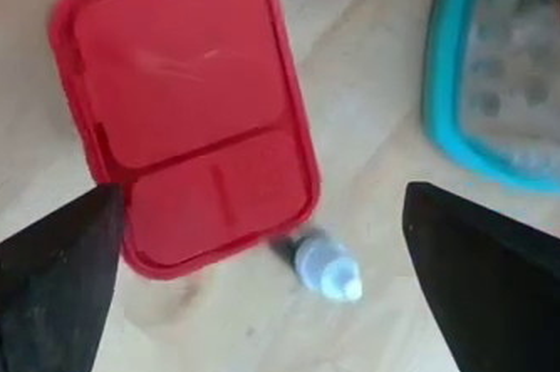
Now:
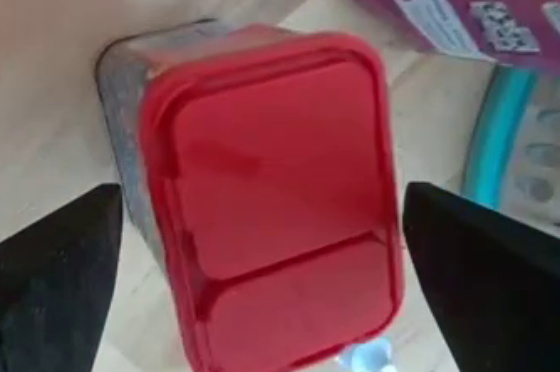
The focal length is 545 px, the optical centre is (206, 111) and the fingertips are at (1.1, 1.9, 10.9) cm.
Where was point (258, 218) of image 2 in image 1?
[163, 114]
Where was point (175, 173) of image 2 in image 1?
[81, 69]
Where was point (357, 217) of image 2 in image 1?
[263, 106]
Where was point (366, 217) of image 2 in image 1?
[272, 106]
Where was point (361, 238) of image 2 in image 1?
[271, 127]
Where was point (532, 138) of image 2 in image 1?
[477, 55]
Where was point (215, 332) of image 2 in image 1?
[136, 218]
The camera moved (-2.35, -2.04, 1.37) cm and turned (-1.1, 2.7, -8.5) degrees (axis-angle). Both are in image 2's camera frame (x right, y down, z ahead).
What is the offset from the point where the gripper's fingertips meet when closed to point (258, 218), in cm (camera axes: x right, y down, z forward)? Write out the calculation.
Match in image 1: (163, 114)
Lens distortion: small
Without the rotation = (163, 114) rotated by (1.1, -2.7, 8.5) degrees = (138, 95)
Shift in y = 95 - 218 = -123 px
Pixels from centre = 95 - 111 = -16 px
Depth = (focal length * move down - pixels from centre * move ahead) / shift = (545 * (-2.04) - (-16) * 1.37) / (-123) = (-1111.8 - (-21.92)) / (-123) = -1089.88 / (-123) = 8.9 cm
Right of the camera = (x - centre x) * depth / focal length = (258 - 206) * 8.9 / 545 = 0.8 cm
Down from the camera = (y - centre y) * depth / focal length = (218 - 111) * 8.9 / 545 = 1.7 cm
From the fingertips = (right, down, depth) - fingertips = (0.8, 1.7, 8.9) - (1.1, 1.9, 10.9) = (-0.3, -0.2, -2.0) cm
Would the fingertips close on that exact spot? yes
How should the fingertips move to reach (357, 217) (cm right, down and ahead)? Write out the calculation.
Match in image 1: (263, 106)
Lens distortion: small
Without the rotation = (263, 106) rotated by (1.1, -2.7, 8.5) degrees = (238, 102)
Shift in x = 238 - 357 = -119 px
Pixels from centre = 238 - 206 = 32 px
Depth = (focal length * move right - pixels from centre * move ahead) / shift = (545 * (-2.35) - 32 * 1.37) / (-119) = (-1280.75 - 43.84) / (-119) = -1324.59 / (-119) = 11.1 cm
Right of the camera = (x - centre x) * depth / focal length = (357 - 206) * 11.1 / 545 = 3.1 cm
Down from the camera = (y - centre y) * depth / focal length = (217 - 111) * 11.1 / 545 = 2.2 cm
From the fingertips = (right, down, depth) - fingertips = (3.1, 2.2, 11.1) - (1.1, 1.9, 10.9) = (2.0, 0.3, 0.2) cm
Would the fingertips close on that exact spot? maybe
